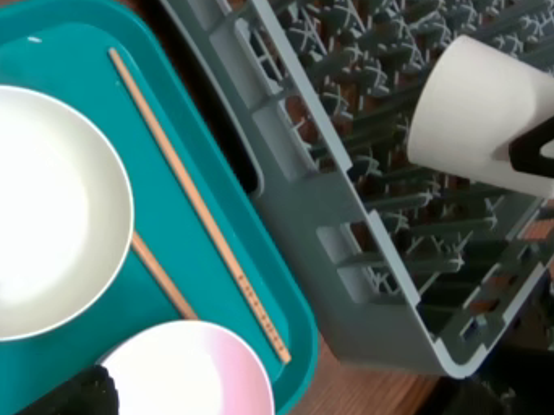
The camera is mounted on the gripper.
Measured sideways from the fingers, the position of the tray at x=34, y=44 is 14.9 cm to the left.
In my own camera frame, to point at the tray at x=34, y=44 I have to go up.
The tray at x=34, y=44 lies ahead of the gripper tips, along the gripper axis, by 24.5 cm.
